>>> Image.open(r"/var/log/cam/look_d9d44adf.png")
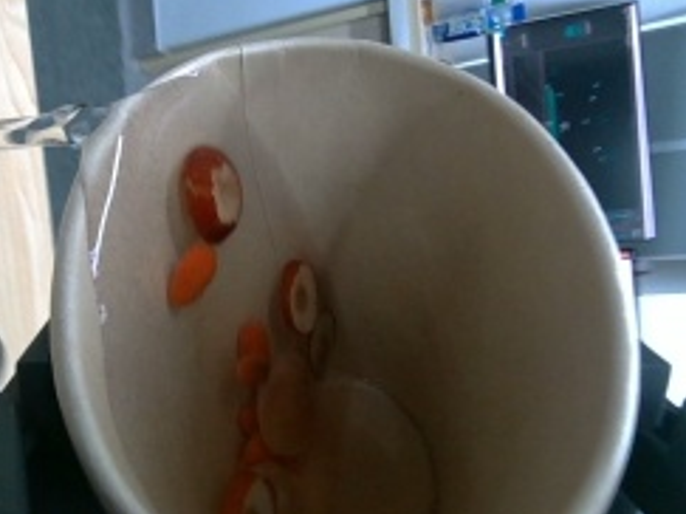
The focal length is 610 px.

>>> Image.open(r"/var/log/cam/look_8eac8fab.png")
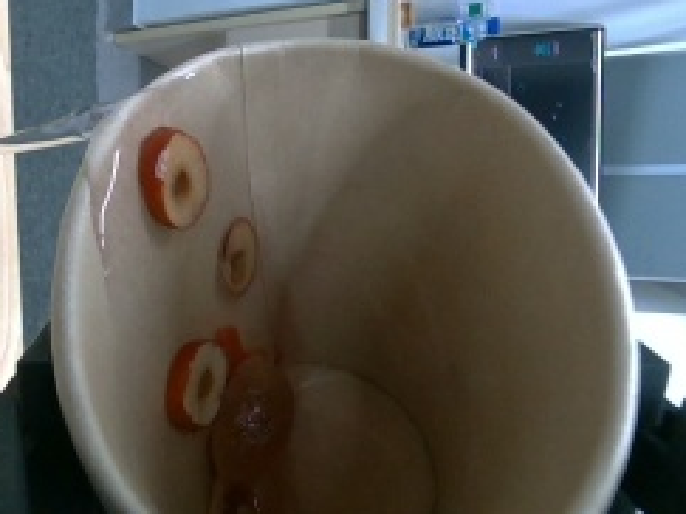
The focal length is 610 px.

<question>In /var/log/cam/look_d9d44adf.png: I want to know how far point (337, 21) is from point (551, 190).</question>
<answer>roughly 146.0 cm</answer>
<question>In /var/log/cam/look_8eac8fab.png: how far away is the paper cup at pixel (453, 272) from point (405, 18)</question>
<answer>roughly 146.2 cm</answer>
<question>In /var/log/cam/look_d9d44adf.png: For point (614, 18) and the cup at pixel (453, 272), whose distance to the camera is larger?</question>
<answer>point (614, 18)</answer>
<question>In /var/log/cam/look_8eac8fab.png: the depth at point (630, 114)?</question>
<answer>roughly 190.9 cm</answer>
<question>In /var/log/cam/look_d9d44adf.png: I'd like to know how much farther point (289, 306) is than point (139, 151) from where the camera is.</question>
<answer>roughly 4.7 cm</answer>
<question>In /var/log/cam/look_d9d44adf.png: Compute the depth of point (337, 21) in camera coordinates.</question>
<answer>roughly 144.9 cm</answer>
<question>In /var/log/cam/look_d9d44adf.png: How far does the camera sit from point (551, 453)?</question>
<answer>roughly 8.6 cm</answer>
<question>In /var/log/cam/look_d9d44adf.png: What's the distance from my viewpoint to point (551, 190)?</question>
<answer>roughly 9.5 cm</answer>
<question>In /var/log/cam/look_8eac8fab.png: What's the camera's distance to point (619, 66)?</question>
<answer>roughly 189.5 cm</answer>
